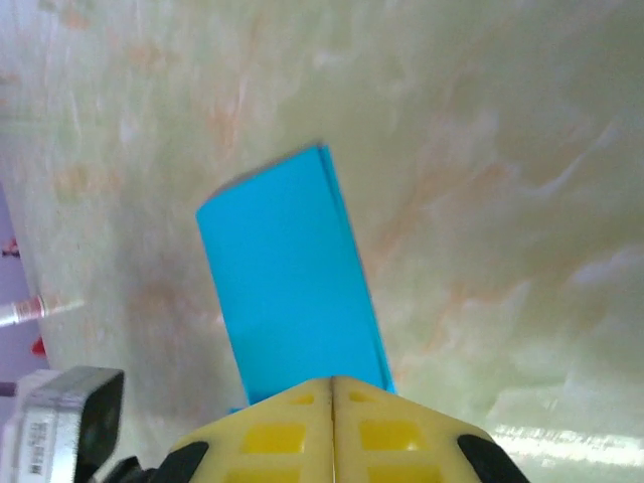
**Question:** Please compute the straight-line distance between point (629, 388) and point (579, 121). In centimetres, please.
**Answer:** Around 6.6 centimetres

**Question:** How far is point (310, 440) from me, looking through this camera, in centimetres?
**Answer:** Around 6.4 centimetres

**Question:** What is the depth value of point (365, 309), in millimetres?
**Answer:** Around 146 millimetres

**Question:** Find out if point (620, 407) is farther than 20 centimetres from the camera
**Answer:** No

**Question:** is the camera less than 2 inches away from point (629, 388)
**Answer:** No

